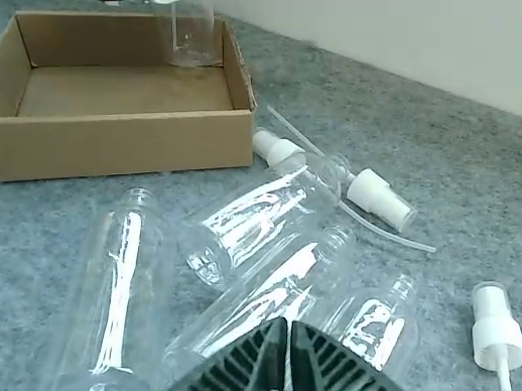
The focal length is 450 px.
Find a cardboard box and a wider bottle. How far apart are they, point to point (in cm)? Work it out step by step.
Cardboard box: at (90, 101), depth ~ 33.2 cm
Wider bottle: at (103, 377), depth ~ 19.2 cm
Offset across the image ~ 17.7 cm
Depth offset = 33.2 - 19.2 = 14.0 cm
Straight-line distance = sqrt(offset across the image**2 + depth offset**2) = sqrt(17.7**2 + 14.0**2) = 22.6 cm
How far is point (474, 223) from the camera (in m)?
0.29
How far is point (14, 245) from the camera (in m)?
0.23
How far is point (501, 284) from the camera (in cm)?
25.7
